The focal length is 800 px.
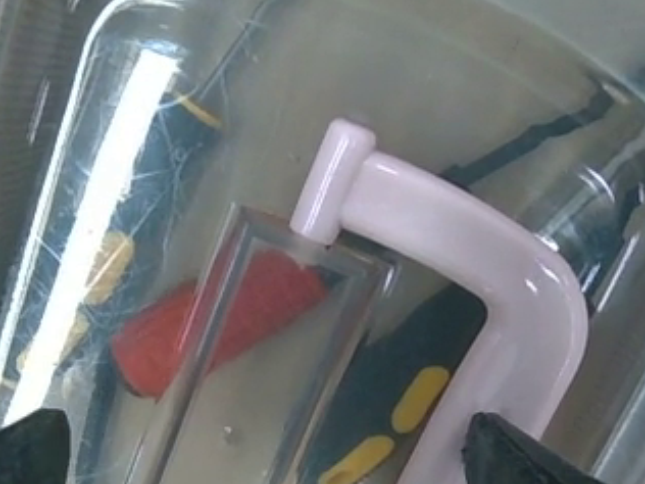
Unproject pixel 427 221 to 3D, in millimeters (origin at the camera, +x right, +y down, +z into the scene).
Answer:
(19, -3, 143)

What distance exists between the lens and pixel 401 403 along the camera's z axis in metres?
0.155

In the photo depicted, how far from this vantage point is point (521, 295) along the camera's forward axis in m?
0.145

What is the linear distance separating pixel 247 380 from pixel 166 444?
0.071 ft

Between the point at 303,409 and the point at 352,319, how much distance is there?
0.068ft

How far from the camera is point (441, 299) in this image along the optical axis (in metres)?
0.152

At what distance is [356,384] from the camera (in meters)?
0.154

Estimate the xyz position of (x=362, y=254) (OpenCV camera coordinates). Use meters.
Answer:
(0.007, 0.003, 0.148)

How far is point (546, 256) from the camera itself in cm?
14.4

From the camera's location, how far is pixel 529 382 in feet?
0.481

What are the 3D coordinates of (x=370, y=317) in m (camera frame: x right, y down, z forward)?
(0.009, 0.014, 0.150)

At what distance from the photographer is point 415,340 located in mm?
153

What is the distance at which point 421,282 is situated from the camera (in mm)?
153

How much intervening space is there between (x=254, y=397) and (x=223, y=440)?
0.011 metres

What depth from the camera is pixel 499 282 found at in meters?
0.145
